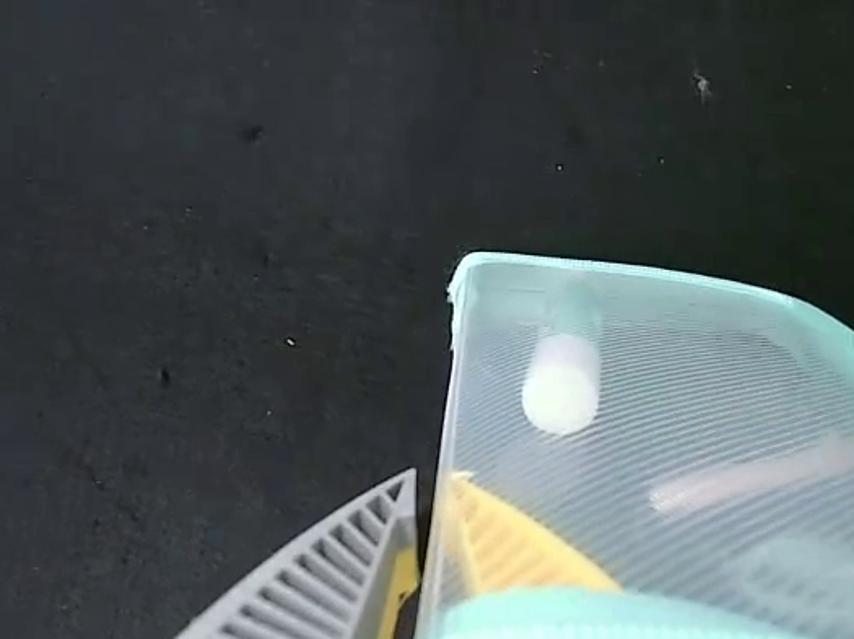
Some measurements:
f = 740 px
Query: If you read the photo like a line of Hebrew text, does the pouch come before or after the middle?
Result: before
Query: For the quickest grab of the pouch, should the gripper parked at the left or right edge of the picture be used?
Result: right
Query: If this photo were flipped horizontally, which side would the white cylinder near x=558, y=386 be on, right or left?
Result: left
